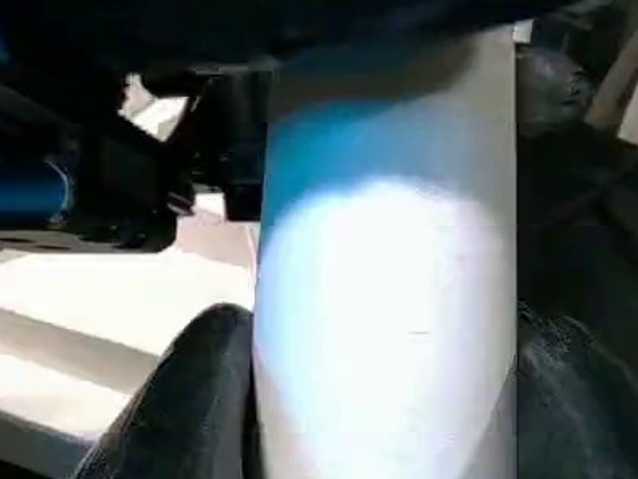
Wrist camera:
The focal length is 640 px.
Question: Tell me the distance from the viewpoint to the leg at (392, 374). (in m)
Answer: 0.086

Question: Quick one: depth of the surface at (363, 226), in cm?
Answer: 9.2

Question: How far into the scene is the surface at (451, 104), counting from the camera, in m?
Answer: 0.097

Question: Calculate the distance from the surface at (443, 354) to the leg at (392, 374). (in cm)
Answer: 0.8

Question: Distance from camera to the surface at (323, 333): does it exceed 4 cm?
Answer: Yes.

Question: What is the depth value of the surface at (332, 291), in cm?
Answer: 9.0

